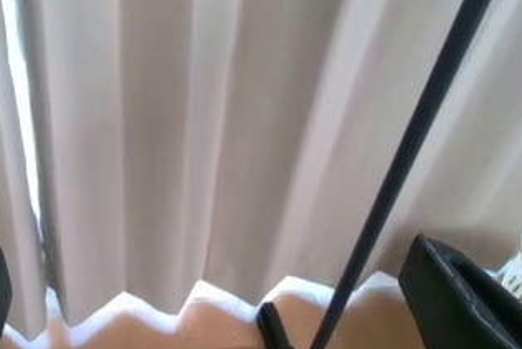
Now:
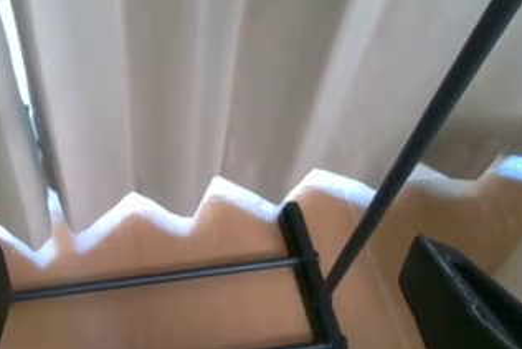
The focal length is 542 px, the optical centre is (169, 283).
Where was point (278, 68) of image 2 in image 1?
[250, 184]
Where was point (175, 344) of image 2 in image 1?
out of view
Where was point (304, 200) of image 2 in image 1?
[280, 303]
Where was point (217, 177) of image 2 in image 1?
[200, 281]
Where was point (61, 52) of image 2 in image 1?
[70, 164]
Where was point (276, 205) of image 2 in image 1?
[254, 307]
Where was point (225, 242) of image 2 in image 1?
[208, 339]
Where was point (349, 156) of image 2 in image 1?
[318, 263]
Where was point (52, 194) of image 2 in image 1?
[50, 292]
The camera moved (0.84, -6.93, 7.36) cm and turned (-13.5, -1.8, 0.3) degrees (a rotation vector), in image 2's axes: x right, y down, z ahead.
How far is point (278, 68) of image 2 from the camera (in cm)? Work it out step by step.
In image 1: (250, 184)
Lens distortion: small
Corrected for the turn = (250, 184) rotated by (13.5, 1.8, -0.3) degrees = (274, 42)
Shift in y = 42 − 68 = -26 px
Pixels from centre = 42 − 283 = -241 px
Depth = (focal length × move down − pixels from centre × move ahead) ÷ shift = (542 × (-6.93) − (-241) × 7.36) ÷ (-26) = (-3756.06 − (-1773.76)) ÷ (-26) = -1982.3 ÷ (-26) = 76.2 cm
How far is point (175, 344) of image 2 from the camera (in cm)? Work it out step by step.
In image 1: out of view, so can't triangulate
Depth by eye ≈ 89.9 cm
